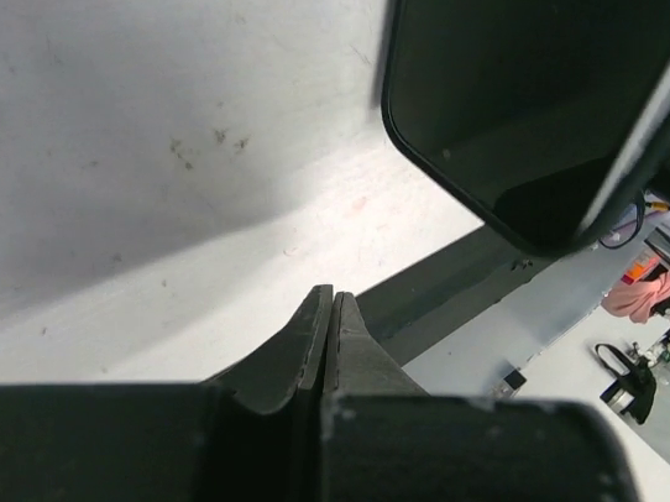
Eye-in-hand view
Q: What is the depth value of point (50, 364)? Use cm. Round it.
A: 15 cm
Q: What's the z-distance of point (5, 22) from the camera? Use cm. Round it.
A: 8 cm
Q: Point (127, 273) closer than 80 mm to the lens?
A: no
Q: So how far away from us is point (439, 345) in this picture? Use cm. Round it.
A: 40 cm
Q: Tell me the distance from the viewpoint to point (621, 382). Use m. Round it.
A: 2.39 m
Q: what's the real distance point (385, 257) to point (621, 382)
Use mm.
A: 2663 mm
